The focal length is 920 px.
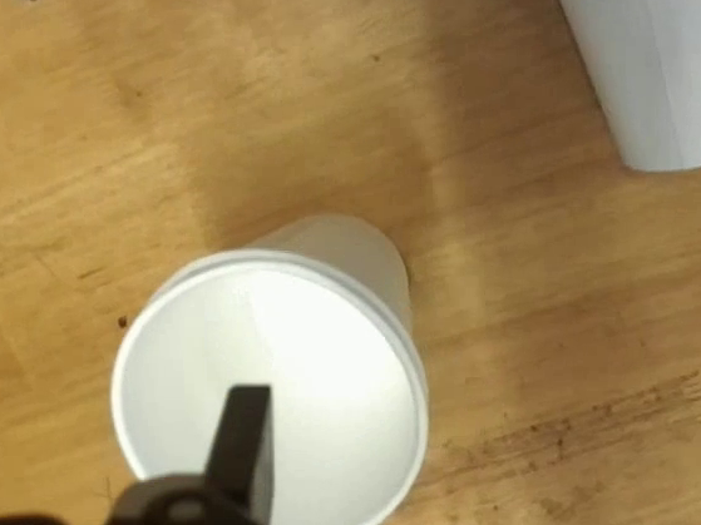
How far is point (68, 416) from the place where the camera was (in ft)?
1.303

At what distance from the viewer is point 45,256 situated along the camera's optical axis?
0.376 m

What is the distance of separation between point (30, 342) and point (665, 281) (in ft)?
0.847

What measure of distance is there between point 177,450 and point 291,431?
0.034m

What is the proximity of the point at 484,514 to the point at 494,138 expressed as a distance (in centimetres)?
15.7

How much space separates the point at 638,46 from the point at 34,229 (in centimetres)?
24.1

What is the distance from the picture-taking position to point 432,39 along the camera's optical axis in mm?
330

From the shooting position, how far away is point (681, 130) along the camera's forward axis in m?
0.277

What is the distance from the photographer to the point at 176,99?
1.147 feet

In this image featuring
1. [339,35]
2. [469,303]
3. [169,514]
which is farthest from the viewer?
[469,303]

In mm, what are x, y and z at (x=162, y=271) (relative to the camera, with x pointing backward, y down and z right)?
(-371, 4, -76)

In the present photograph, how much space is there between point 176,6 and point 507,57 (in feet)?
0.399

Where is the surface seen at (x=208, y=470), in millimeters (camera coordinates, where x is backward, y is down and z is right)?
(-126, 29, -20)

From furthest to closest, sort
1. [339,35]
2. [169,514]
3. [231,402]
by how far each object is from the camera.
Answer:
1. [339,35]
2. [231,402]
3. [169,514]

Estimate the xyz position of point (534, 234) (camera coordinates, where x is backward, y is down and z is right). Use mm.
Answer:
(-345, -10, 69)

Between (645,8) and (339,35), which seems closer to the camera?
(645,8)

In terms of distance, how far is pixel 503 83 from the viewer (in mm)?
331

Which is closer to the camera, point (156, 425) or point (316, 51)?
point (156, 425)

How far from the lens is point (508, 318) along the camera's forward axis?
0.356 m

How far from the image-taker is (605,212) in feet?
1.110

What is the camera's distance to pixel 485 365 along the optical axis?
14.28 inches

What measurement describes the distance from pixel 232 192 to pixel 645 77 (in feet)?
0.522

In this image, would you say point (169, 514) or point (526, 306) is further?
point (526, 306)
